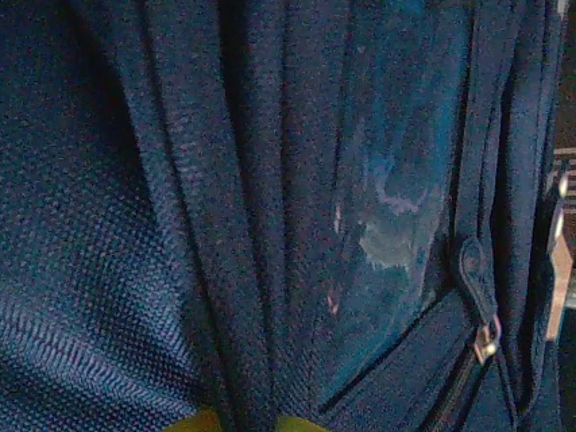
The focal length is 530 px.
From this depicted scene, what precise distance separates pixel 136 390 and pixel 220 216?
0.037m

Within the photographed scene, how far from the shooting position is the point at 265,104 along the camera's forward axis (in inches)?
3.71

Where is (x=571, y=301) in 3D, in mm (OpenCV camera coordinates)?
(374, 114, 716)

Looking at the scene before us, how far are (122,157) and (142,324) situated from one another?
0.095 feet

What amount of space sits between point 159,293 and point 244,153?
1.13 inches

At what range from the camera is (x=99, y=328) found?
0.089 meters

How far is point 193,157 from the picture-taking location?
8.2 centimetres

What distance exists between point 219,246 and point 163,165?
0.61 inches

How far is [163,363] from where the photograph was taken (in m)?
0.090

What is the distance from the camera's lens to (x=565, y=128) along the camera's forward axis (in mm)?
471

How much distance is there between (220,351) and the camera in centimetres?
8.4

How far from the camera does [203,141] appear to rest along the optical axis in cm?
8.2

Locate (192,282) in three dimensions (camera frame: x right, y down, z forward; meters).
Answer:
(-0.015, 0.011, 0.083)

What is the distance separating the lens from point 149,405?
0.093 metres

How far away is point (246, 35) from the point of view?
0.302 feet

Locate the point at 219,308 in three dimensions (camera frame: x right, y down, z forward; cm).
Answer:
(-1.1, 1.5, 8.2)
